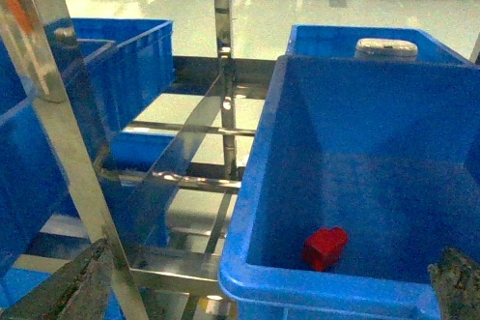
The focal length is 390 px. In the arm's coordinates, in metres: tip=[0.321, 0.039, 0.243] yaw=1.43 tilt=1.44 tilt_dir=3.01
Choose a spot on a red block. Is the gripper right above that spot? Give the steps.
Red block: at (324, 247)
Going straight down, the gripper lands: below the picture
Offset right in the picture ≈ 0.080 m
Offset up in the picture ≈ 0.233 m
Picture right, in the arm's axes = (cos(yaw), sin(yaw)) = (cos(1.43), sin(1.43)) = (0.140, 0.990)
Picture up, in the arm's axes = (-sin(yaw), cos(yaw)) = (-0.990, 0.140)
Move = offset right × picture right + offset up × picture up = 0.080 × (0.140, 0.990) + 0.233 × (-0.990, 0.140) = (-0.219, 0.112) m
Target = tip + move = (0.321, 0.039) + (-0.219, 0.112) = (0.102, 0.151) m
Distance to move = √((-0.219)² + 0.112²) = 0.246 m
Lined up (within 0.02 m)? 0.246 ≥ 0.02, so no
